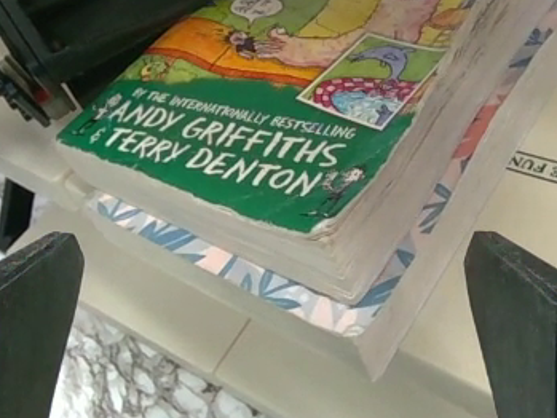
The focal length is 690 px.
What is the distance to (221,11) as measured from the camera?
0.910 ft

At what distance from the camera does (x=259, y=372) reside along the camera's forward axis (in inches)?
18.07

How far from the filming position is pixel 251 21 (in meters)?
0.266

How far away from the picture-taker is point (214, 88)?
24.5cm

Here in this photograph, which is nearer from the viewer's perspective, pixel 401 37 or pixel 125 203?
pixel 401 37

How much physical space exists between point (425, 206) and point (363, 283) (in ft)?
0.120

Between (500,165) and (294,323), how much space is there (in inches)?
3.80

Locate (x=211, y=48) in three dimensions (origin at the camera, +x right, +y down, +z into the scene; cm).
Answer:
(-2.6, -6.2, 26.4)

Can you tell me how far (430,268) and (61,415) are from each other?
0.385 m

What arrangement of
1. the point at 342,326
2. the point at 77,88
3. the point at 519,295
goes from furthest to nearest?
the point at 77,88 > the point at 342,326 > the point at 519,295

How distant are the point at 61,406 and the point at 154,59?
0.344 m

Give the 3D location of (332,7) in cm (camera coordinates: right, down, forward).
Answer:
(2.0, -7.5, 25.2)

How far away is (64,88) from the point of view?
0.283 metres

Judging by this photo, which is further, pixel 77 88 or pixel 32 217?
pixel 32 217

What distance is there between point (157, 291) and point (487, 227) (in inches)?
13.05

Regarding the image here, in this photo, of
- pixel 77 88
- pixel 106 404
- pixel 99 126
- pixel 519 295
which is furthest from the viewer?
pixel 106 404

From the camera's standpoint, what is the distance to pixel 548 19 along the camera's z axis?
0.852 feet

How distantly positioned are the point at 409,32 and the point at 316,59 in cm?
3.3

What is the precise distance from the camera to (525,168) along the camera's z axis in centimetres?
25.0

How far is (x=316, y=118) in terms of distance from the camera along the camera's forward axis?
8.52 inches

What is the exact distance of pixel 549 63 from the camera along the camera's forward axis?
0.855 ft

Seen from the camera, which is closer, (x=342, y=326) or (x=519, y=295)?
(x=519, y=295)

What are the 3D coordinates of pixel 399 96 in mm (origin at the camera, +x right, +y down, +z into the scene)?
(37, -35, 209)
